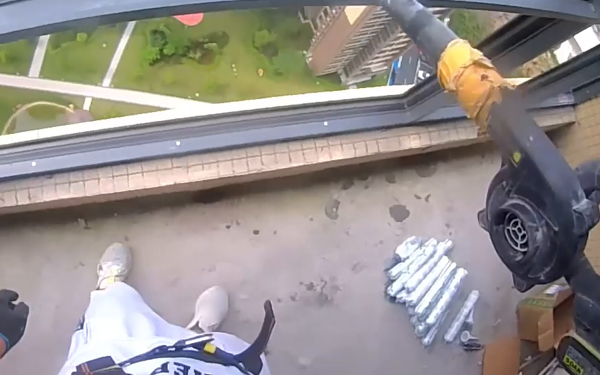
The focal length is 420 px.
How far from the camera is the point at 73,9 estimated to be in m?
0.397

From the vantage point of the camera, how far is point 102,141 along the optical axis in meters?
1.133

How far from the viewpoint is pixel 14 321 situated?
1.726 feet

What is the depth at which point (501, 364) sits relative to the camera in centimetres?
163.0

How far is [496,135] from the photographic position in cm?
37.1

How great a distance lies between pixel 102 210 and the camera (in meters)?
1.346

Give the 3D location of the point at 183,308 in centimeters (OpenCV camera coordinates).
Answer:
(-40.8, 44.4, 143.2)

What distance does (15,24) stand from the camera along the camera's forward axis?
1.263ft

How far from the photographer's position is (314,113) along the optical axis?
4.407 ft

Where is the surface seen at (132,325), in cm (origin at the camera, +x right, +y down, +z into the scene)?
(-26.4, 23.1, 61.9)

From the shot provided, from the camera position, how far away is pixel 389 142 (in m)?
1.469
